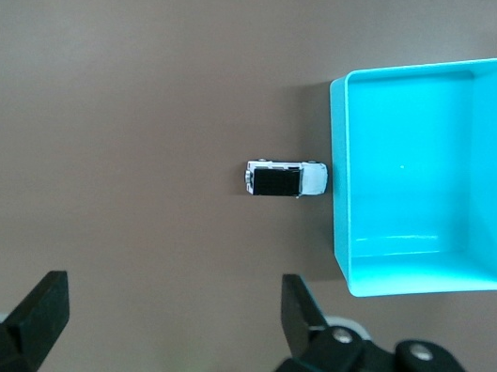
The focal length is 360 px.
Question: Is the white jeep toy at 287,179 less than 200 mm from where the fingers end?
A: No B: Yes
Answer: A

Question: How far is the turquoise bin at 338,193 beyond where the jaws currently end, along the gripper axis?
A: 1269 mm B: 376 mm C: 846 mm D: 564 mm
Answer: B

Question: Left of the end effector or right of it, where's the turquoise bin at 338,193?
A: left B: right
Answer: B

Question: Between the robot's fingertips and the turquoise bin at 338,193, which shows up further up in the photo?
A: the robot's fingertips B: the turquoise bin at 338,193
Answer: B

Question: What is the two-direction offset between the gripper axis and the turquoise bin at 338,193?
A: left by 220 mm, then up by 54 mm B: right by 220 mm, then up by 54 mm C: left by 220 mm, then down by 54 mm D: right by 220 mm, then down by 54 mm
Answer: D

